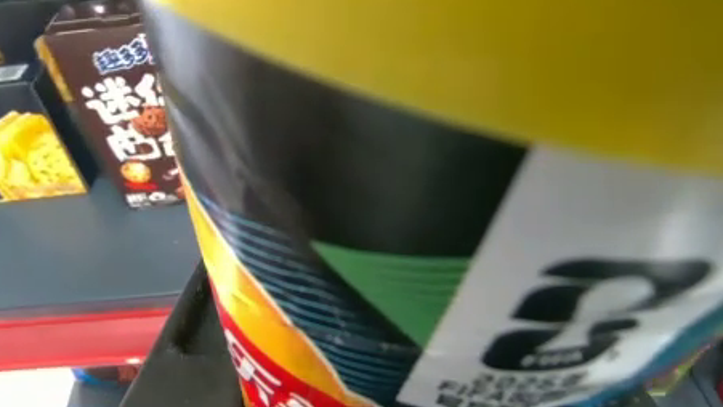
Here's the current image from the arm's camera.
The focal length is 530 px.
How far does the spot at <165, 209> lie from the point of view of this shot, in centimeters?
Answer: About 39.9 centimeters.
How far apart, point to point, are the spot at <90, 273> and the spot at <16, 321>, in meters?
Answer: About 0.055 meters.
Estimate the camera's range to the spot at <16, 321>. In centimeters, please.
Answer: About 32.9 centimeters.
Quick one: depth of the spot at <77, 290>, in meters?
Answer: About 0.345 meters.
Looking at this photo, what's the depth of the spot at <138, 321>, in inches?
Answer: About 13.1 inches.
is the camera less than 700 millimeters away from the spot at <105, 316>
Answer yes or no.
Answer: Yes.
